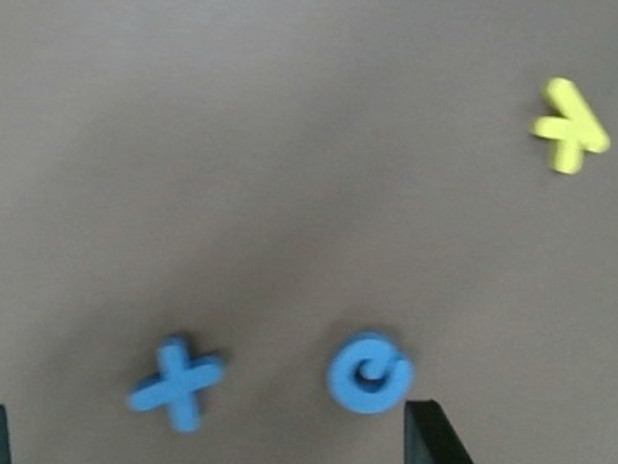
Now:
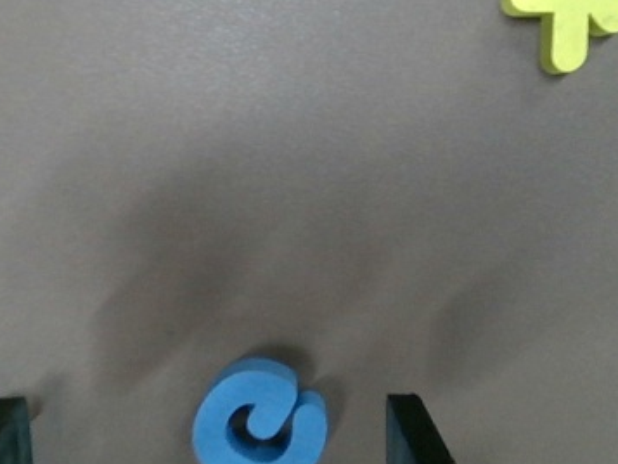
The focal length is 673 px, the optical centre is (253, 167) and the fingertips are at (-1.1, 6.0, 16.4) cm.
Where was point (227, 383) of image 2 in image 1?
[351, 346]
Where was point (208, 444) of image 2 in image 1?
[336, 382]
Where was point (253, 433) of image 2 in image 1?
[365, 376]
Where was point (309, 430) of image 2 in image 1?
[401, 373]
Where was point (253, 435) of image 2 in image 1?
[365, 377]
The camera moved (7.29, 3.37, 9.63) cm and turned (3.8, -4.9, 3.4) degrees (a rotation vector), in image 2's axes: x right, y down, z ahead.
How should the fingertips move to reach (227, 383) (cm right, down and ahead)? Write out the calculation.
Match in image 1: (351, 346)
Lens distortion: small
Corrected for the turn = (351, 346) rotated by (-3.8, 4.9, -3.4) degrees = (426, 390)
Shift in x = 426 − 227 = 199 px
Pixels from centre = 426 − 253 = 173 px
Depth = (focal length × move right − pixels from centre × move ahead) / shift = (673 × 7.29 − 173 × 9.63) / 199 = (4906.17 − 1665.99) / 199 = 3240.18 / 199 = 16.3 cm
Right of the camera = (x − centre x) × depth / focal length = (227 − 253) × 16.3 / 673 = -0.6 cm
Down from the camera = (y − centre y) × depth / focal length = (383 − 167) × 16.3 / 673 = 5.2 cm
Offset = (right, down, depth) − fingertips = (-0.6, 5.2, 16.3) − (-1.1, 6.0, 16.4) = (0.5, -0.8, -0.1) cm
Between the fingers? yes
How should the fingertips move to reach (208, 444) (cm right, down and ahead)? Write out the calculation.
Match in image 1: (336, 382)
Lens distortion: small
Corrected for the turn = (336, 382) rotated by (-3.8, 4.9, -3.4) degrees = (412, 429)
Shift in x = 412 − 208 = 204 px
Pixels from centre = 412 − 253 = 159 px
Depth = (focal length × move right − pixels from centre × move ahead) / shift = (673 × 7.29 − 159 × 9.63) / 204 = (4906.17 − 1531.17) / 204 = 3375 / 204 = 16.5 cm
Right of the camera = (x − centre x) × depth / focal length = (208 − 253) × 16.5 / 673 = -1.1 cm
Down from the camera = (y − centre y) × depth / focal length = (444 − 167) × 16.5 / 673 = 6.8 cm
Offset = (right, down, depth) − fingertips = (-1.1, 6.8, 16.5) − (-1.1, 6.0, 16.4) = (0.0, 0.8, 0.1) cm
Between the fingers? yes
